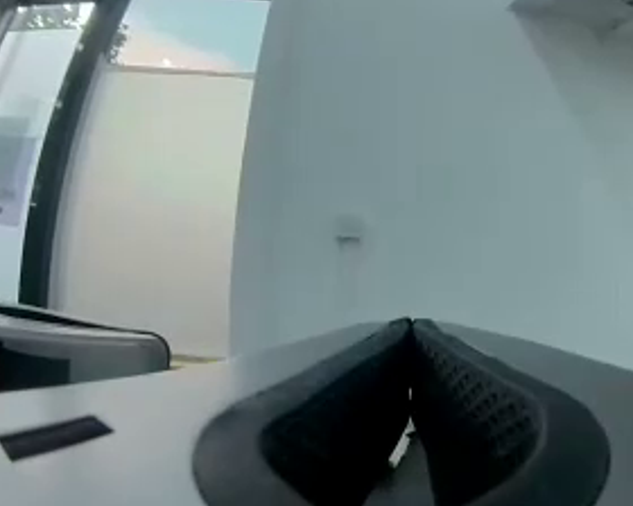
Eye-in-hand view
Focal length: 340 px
Operator: Less than 0.9 m from the camera: is that where the spot at pixel x=139, y=111 is? Yes or no?
Robot: No.
Operator: What's the range from the camera to the spot at pixel x=249, y=32? Round it.
Robot: 1.6 m.
Operator: What distance separates the spot at pixel x=297, y=184 from the spot at pixel x=249, y=32? Round it.
Robot: 1.0 m.
Operator: How much is the distance from the spot at pixel x=139, y=111 to the spot at pixel x=446, y=306? Round it.
Robot: 1.6 m.
Operator: How far back from the lens is the spot at pixel x=512, y=46? Round it.
Robot: 1.2 m.
Operator: What is the direct line distance between the spot at pixel x=607, y=294 and the spot at pixel x=324, y=1? Round it.
Robot: 1.8 m.
Operator: What's the camera depth reading for the spot at pixel x=324, y=1? Round it.
Robot: 1.2 m.
